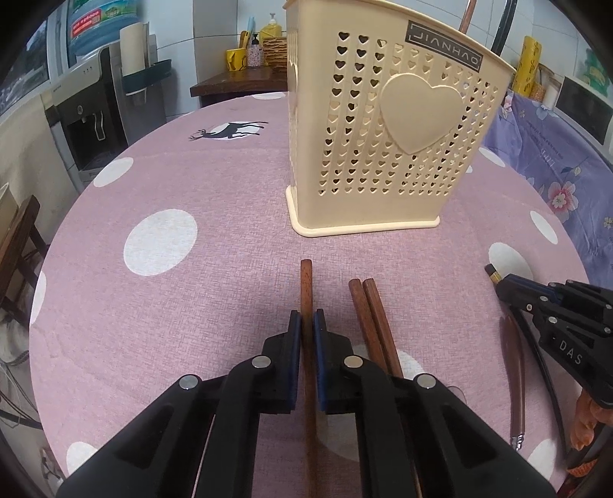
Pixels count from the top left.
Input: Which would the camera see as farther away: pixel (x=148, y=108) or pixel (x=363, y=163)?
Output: Pixel (x=148, y=108)
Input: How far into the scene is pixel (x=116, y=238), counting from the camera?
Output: 15.9 cm
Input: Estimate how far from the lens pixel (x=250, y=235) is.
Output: 16.7 cm
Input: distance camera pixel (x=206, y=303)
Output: 13.2 cm
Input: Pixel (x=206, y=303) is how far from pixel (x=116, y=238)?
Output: 12.0 cm
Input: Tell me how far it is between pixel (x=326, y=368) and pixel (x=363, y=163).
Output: 11.0 cm
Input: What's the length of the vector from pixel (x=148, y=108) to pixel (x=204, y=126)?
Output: 56.1 cm
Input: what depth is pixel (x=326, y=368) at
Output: 7.8 cm
